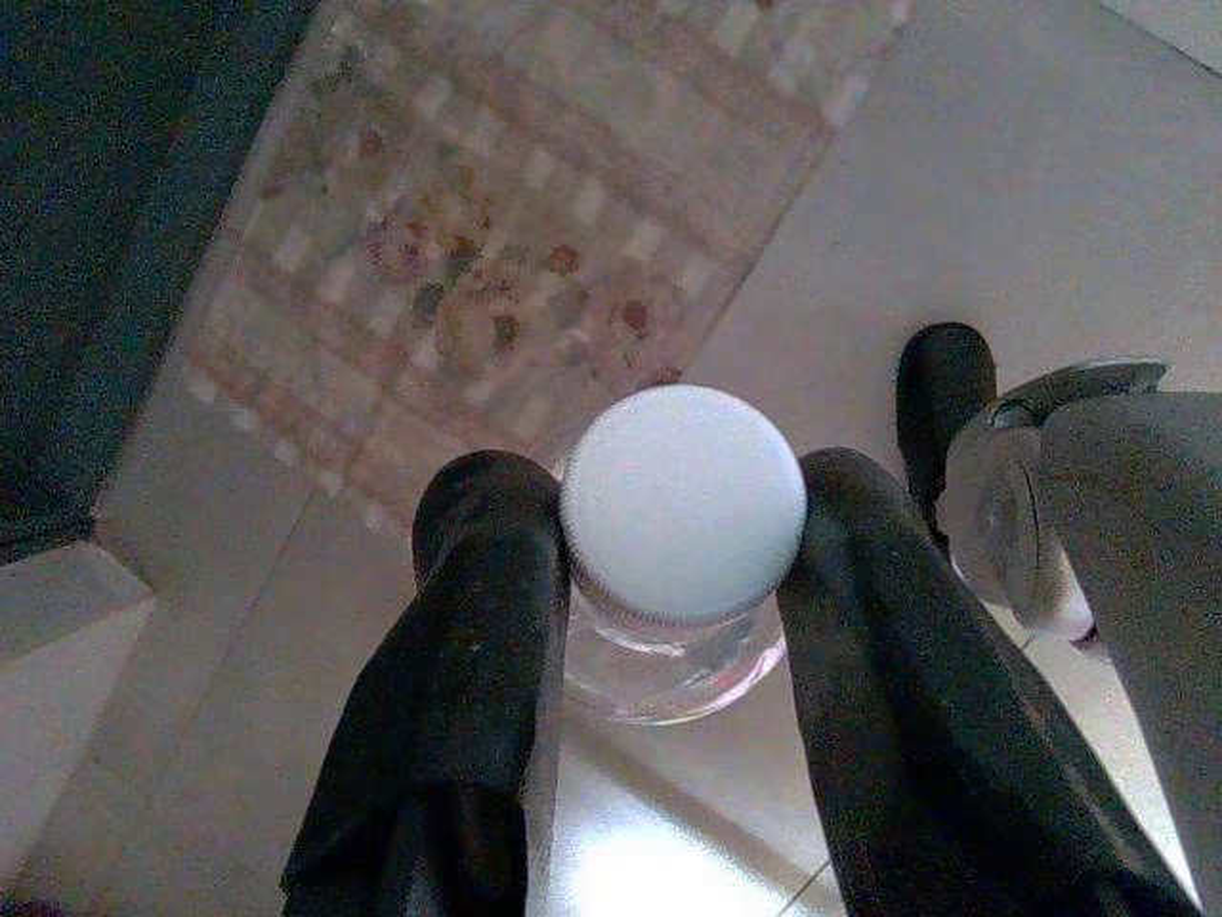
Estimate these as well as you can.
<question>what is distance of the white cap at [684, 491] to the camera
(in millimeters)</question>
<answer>86mm</answer>
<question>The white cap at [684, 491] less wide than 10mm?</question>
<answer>nope</answer>
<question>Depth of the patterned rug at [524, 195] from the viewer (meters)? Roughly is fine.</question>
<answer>0.63m</answer>
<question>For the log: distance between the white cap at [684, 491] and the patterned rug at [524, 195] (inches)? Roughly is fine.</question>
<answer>23in</answer>
